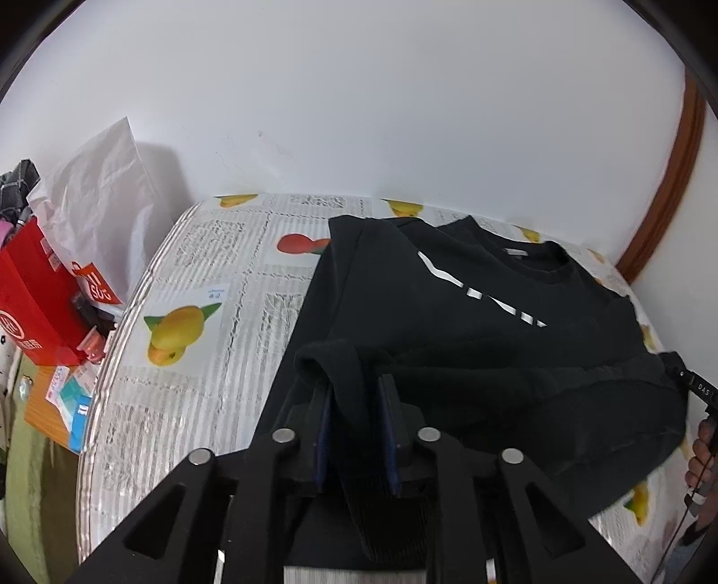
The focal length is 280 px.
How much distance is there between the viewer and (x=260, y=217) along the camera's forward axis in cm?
32.6

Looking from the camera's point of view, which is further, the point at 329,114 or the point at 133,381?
the point at 329,114

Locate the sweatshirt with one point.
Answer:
(449, 315)

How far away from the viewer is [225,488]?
0.202 ft

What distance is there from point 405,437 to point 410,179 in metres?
0.374

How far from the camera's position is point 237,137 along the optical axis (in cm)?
30.8

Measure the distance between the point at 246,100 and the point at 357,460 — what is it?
0.406 meters

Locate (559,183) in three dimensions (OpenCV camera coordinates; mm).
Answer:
(344, -211, 334)

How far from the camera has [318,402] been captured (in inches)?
3.76

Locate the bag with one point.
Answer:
(102, 189)

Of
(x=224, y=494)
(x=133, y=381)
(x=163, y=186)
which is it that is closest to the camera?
(x=224, y=494)

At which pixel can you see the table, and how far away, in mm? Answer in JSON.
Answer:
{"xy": [202, 252], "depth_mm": 275}

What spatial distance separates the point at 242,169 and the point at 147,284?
219 millimetres

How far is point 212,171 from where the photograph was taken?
13.38 inches

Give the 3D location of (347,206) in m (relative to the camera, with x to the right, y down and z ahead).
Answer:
(-0.011, -0.141, 0.363)

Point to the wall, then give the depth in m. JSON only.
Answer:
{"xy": [359, 112], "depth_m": 0.297}

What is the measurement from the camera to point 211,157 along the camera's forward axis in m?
0.323

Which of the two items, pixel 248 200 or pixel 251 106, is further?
pixel 248 200

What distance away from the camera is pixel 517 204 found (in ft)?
1.227

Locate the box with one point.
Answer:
(35,297)

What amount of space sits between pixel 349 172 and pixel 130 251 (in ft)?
1.134

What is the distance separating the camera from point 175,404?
17.0 cm
